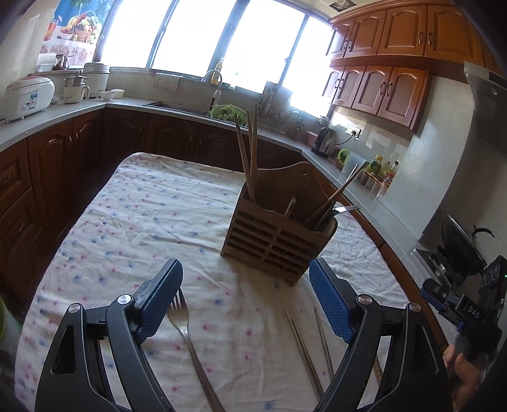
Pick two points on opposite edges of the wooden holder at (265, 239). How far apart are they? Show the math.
Physical size: about 14.4 cm
Opposite edges: (231, 219), (318, 254)
Size in the image = sqrt((318 - 231)^2 + (254 - 219)^2) = 94 px
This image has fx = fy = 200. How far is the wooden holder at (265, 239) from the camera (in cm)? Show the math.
Distance from the camera = focal length * physical size / size in the image = 200 * 14.4 / 94 = 30.6 cm
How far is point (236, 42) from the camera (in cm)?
138.6
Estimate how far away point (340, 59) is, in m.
1.15
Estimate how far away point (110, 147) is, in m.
1.11
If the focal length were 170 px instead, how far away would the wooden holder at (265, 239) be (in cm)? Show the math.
Distance from the camera = focal length * physical size / size in the image = 170 * 14.4 / 94 = 26.0 cm
